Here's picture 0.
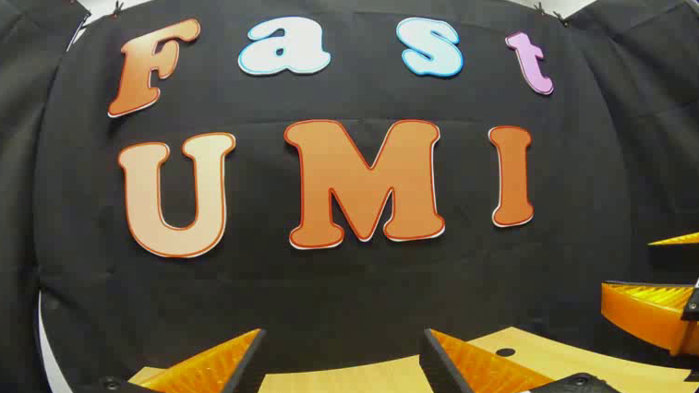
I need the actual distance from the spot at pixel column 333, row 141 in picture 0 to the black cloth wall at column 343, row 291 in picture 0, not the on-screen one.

38.0 centimetres

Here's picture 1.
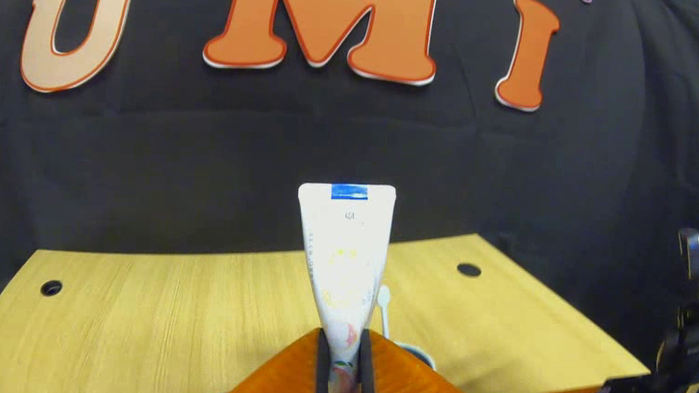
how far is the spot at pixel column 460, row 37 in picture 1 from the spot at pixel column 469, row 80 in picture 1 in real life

10.3 centimetres

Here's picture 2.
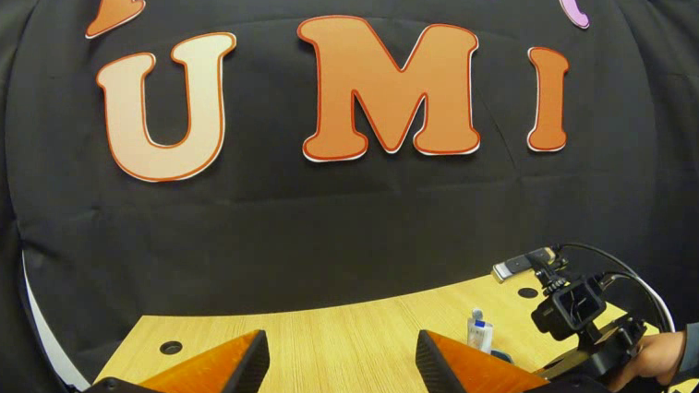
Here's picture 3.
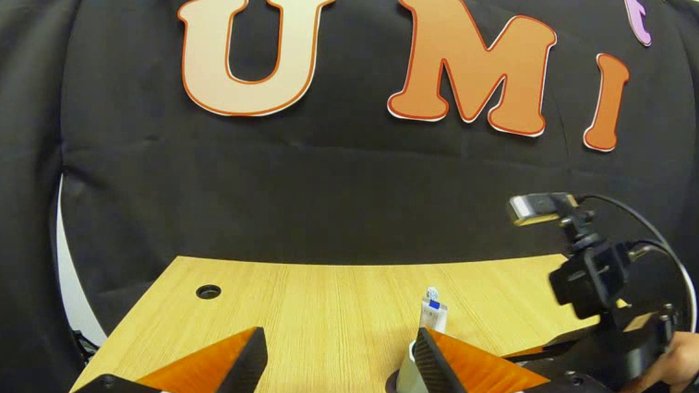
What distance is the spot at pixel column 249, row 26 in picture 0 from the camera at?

68.5 centimetres

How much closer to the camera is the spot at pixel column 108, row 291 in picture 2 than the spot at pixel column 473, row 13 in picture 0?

25.9 centimetres

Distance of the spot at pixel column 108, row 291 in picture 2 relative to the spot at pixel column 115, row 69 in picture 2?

64.5 centimetres

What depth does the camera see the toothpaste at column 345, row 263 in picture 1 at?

11.4 centimetres

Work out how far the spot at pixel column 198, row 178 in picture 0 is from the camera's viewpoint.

58.9 centimetres

